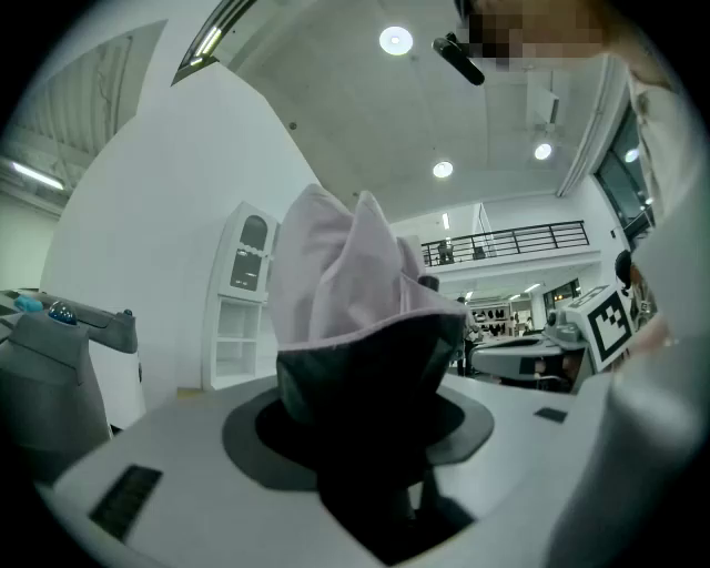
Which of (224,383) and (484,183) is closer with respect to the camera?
(224,383)

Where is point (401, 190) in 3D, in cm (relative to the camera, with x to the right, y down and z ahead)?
(132.1, -281.9, 449.8)

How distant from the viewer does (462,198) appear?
411.4 cm

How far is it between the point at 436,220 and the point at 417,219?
0.63 meters

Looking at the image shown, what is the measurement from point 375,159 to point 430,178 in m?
1.62

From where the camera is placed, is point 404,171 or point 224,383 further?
point 404,171

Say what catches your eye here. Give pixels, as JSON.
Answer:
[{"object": "railed gallery", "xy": [510, 240]}]

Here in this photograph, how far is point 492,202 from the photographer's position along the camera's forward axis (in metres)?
3.80

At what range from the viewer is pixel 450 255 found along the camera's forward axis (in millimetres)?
4147

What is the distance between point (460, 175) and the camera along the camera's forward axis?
371.8 centimetres

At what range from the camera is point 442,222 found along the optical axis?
197.21 inches

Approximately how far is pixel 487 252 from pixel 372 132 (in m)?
4.12

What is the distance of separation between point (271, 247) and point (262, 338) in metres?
0.72

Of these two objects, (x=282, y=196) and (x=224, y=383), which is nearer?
(x=224, y=383)

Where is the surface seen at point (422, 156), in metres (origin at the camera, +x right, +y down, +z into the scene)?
(1.699, -3.327, 3.557)

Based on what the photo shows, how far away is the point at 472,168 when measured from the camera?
342.4 centimetres

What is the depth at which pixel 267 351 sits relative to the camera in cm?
122.3

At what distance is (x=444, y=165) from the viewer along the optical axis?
3.11 meters
